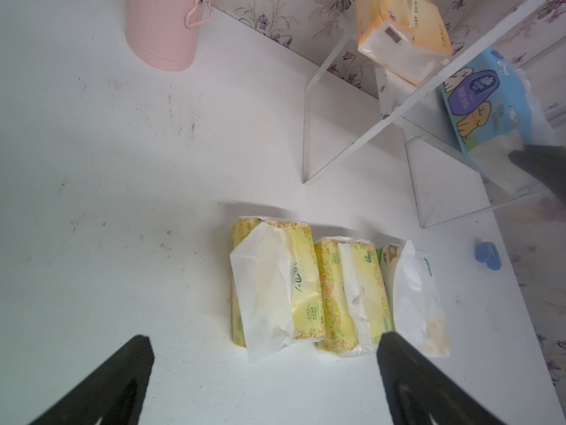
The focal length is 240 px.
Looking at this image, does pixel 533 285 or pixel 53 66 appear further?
pixel 533 285

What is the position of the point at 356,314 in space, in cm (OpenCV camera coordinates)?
(8.4, 11.1, 28.5)

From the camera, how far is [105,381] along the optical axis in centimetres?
6.7

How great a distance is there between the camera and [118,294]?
21.9 centimetres

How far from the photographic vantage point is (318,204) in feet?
1.26

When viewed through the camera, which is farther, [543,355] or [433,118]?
[543,355]

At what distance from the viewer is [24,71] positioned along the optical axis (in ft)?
0.77

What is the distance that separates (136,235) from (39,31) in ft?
0.84

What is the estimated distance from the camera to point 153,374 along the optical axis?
0.21m

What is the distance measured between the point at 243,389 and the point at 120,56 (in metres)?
0.41

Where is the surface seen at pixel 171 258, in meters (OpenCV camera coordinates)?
(-0.122, 0.047, 0.252)

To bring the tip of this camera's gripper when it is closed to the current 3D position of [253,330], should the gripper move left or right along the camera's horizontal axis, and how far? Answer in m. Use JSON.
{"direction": "left", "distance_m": 0.022}

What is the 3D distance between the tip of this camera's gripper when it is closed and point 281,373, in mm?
214

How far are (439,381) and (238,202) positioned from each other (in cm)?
27.1

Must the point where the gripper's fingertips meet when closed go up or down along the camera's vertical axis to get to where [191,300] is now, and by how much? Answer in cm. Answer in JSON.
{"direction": "down", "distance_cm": 3.8}

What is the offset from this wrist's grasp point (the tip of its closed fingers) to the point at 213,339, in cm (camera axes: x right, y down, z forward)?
(-6.8, 7.5, 15.2)

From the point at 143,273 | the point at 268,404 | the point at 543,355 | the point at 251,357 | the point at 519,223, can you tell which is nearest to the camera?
the point at 251,357

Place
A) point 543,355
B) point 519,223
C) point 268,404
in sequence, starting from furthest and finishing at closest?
point 519,223 > point 543,355 > point 268,404

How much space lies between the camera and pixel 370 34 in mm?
249

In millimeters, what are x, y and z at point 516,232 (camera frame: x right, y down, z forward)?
(656, 53, 720)

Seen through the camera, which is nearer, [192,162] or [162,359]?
[162,359]

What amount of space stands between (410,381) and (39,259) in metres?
0.28

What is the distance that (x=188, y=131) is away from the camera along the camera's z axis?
312mm

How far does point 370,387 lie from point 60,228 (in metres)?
0.40

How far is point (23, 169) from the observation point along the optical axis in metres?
0.21

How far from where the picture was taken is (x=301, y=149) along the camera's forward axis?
1.338ft

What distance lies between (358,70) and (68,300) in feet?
2.11
